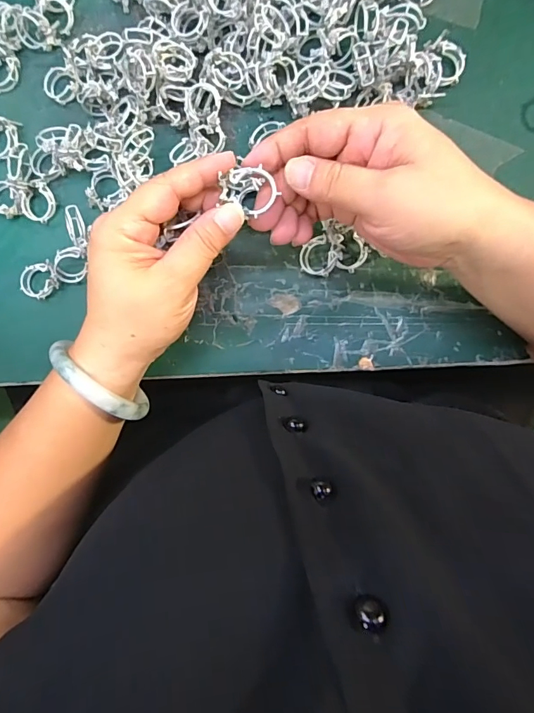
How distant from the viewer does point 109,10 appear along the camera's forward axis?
0.964 feet

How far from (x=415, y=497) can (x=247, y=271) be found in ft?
0.58

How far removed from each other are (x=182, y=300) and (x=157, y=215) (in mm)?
45

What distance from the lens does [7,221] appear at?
295 millimetres

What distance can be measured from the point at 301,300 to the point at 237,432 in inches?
4.46

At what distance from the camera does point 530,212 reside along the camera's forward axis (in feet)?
0.69

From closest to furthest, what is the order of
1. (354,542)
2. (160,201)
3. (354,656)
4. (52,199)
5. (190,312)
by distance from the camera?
1. (354,656)
2. (354,542)
3. (160,201)
4. (190,312)
5. (52,199)

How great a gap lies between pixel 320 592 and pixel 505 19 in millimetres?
376

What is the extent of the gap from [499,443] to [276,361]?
138mm

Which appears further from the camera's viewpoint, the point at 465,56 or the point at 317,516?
the point at 465,56

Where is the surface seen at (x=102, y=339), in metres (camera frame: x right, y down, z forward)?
(-0.087, -0.010, 0.212)

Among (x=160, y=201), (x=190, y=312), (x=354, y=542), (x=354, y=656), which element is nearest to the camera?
(x=354, y=656)

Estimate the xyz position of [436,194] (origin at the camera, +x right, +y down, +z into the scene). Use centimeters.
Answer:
(7.4, -7.4, 19.6)

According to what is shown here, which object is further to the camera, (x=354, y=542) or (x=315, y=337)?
(x=315, y=337)

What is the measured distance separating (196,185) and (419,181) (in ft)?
0.34

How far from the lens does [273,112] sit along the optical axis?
0.982 ft

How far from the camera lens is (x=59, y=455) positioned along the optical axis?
233 mm

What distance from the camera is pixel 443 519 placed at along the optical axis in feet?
0.62

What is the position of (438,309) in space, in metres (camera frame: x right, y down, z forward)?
(0.113, -0.035, 0.306)

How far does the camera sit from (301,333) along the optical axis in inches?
12.01

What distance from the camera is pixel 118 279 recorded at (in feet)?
0.66

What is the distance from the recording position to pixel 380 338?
1.007ft

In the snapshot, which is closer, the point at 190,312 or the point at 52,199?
the point at 190,312
